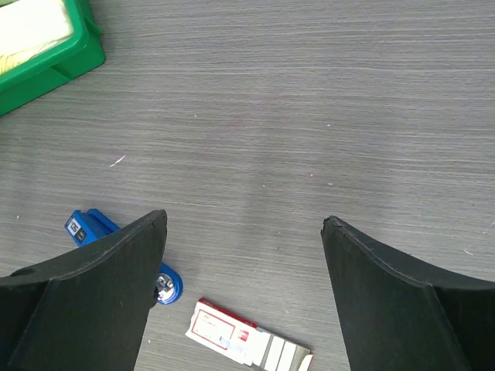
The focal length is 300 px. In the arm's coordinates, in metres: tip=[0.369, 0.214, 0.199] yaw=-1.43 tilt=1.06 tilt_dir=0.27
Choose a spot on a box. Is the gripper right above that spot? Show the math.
Box: pixel (230, 335)
Going straight down, the gripper lands at: (283, 230)
Error right in the image ≈ -0.056 m
Error up in the image ≈ -0.107 m
Image right, in the arm's axes = (cos(yaw), sin(yaw)) = (cos(-1.43), sin(-1.43)) = (0.140, -0.990)
Image up, in the arm's axes = (-sin(yaw), cos(yaw)) = (0.990, 0.140)
Move = error right · image right + error up · image up = -0.056 · (0.140, -0.990) + (-0.107) · (0.990, 0.140) = (-0.114, 0.040) m
New position = tip + move = (0.369, 0.214) + (-0.114, 0.040) = (0.255, 0.254) m
Distance to move = √((-0.114)² + 0.040²) = 0.121 m
Lined up (within 0.02 m)? 0.121 ≥ 0.02, so no
